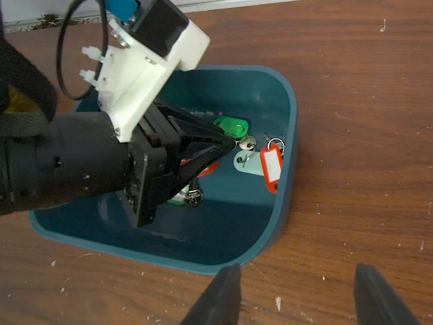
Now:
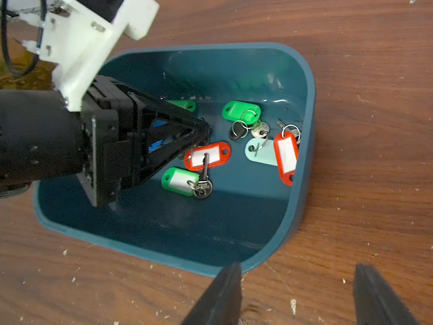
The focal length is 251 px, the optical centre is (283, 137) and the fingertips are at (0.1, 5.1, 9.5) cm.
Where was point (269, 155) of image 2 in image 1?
[256, 166]
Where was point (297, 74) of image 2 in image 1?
[281, 94]
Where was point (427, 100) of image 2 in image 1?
[394, 117]
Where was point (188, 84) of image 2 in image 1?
[179, 100]
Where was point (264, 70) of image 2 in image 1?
[251, 89]
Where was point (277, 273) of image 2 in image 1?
[263, 274]
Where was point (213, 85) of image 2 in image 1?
[203, 101]
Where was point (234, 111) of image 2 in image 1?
[223, 125]
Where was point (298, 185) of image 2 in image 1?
[282, 193]
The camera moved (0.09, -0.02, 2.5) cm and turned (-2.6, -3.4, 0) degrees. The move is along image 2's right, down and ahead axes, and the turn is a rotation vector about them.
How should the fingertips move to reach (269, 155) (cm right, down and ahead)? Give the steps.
Same point in image 1: (256, 166)
Lens distortion: small
Without the rotation = (256, 166) rotated by (2.6, 3.4, 0) degrees = (271, 154)
Disparity in x = 271 − 269 = 2 px, too small to triangulate
Depth ≈ 24.2 cm
Right of the camera = (x − centre x) × depth ÷ focal length = (269 − 283) × 24.2 ÷ 251 = -1.3 cm
Down from the camera = (y − centre y) × depth ÷ focal length = (155 − 137) × 24.2 ÷ 251 = 1.7 cm
From the fingertips = (right, down, depth) − fingertips = (-1.3, 1.7, 24.2) − (0.1, 5.1, 9.5) = (-1.4, -3.4, 14.7) cm
Between the fingers? no
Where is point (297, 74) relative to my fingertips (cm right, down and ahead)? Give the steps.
Same point in image 1: (281, 94)
Lens distortion: small
Without the rotation = (281, 94) rotated by (2.6, 3.4, 0) degrees = (296, 82)
Disparity in y = 82 − 74 = 8 px, too small to triangulate
Depth ≈ 21.4 cm
Right of the camera ≈ 1.2 cm
Down from the camera ≈ -5.0 cm
From the fingertips = (right, down, depth) − fingertips = (1.2, -5.0, 21.4) − (0.1, 5.1, 9.5) = (1.1, -10.1, 11.9) cm
Between the fingers? no
